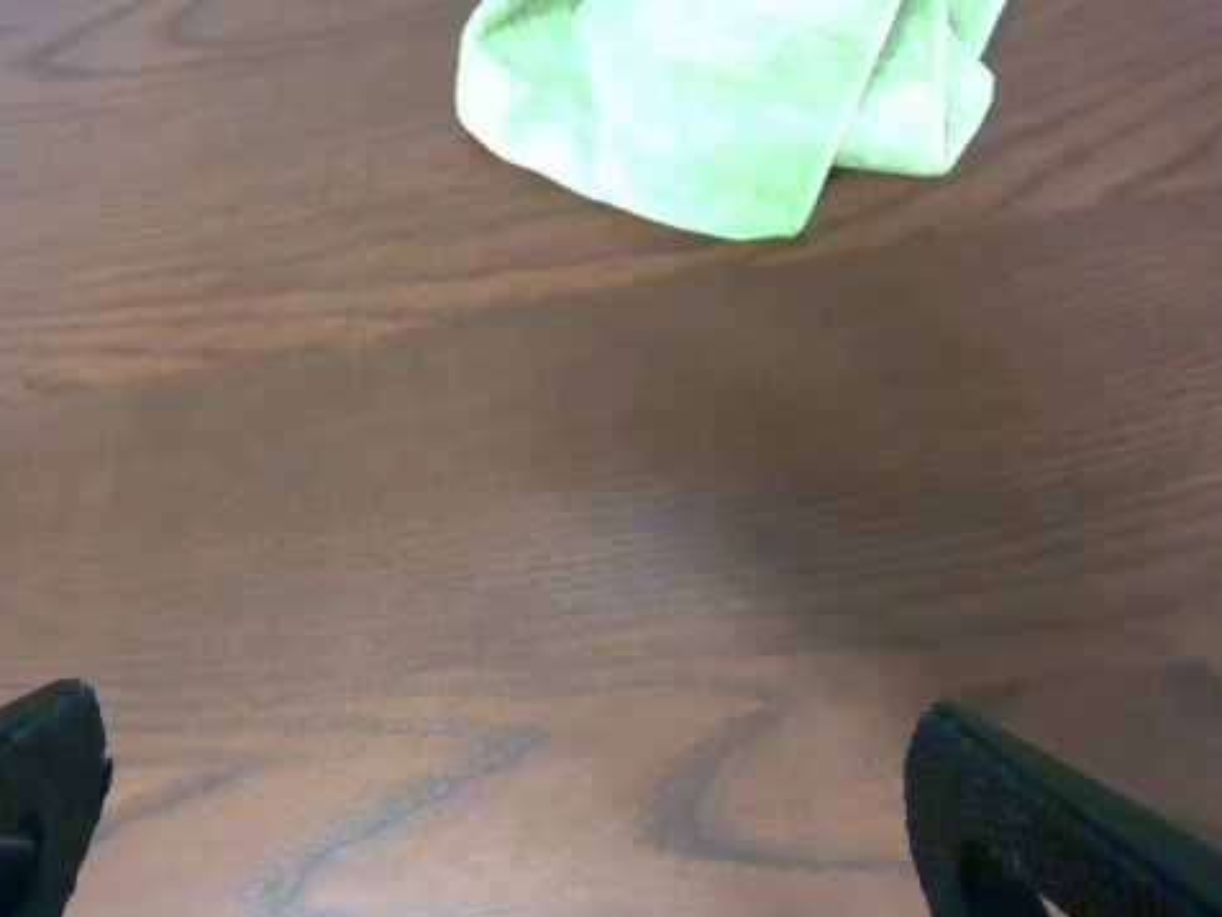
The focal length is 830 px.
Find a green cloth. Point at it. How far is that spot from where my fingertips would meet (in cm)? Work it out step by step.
Where the fingertips would meet: pixel (500, 763), depth ~ 9.5 cm
Green cloth: pixel (690, 106), depth ~ 36.1 cm
Forward = object depth - fingertip depth = 36.1 - 9.5 = 26.6 cm
Right of the fingertips ~ 8.2 cm
Down from the fingertips ~ -18.8 cm
Distance = sqrt(forward**2 + right**2 + down**2) = sqrt(26.6**2 + 8.2**2 + (-18.8)**2) = 33.6 cm
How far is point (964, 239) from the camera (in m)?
0.34
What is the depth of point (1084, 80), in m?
0.35
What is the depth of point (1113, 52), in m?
0.36
